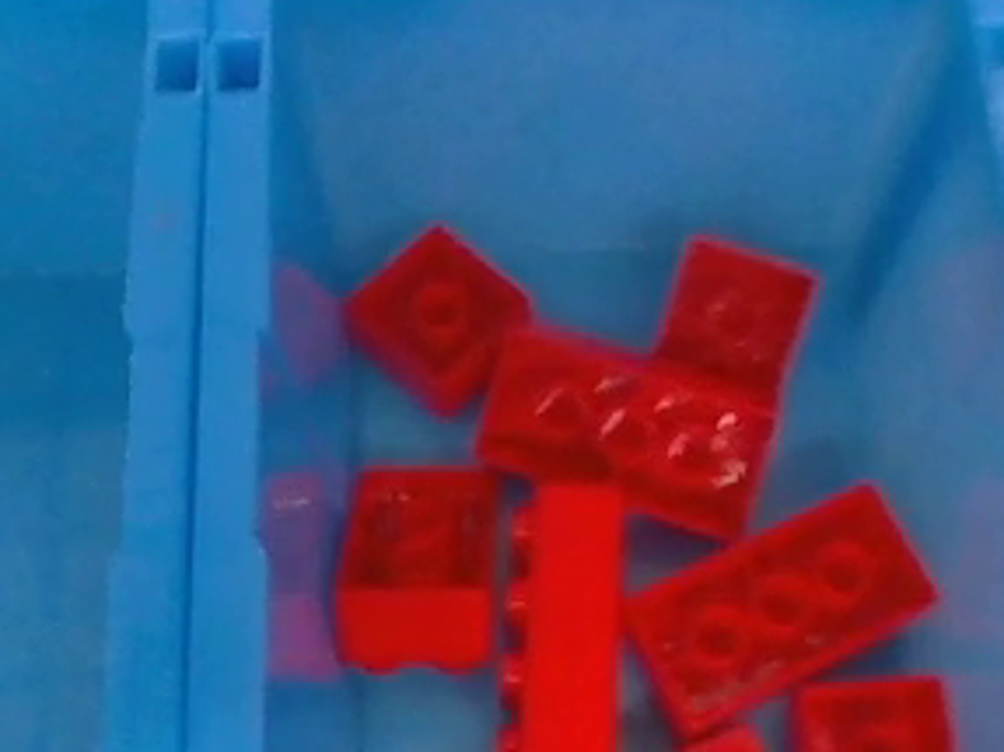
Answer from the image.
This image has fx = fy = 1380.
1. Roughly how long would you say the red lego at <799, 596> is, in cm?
6.4 cm
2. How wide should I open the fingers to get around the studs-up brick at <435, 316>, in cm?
3.4 cm
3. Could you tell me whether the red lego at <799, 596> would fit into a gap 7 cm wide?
yes
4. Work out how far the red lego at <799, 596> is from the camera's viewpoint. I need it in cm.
30.1 cm
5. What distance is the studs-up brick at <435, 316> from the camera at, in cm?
31.9 cm
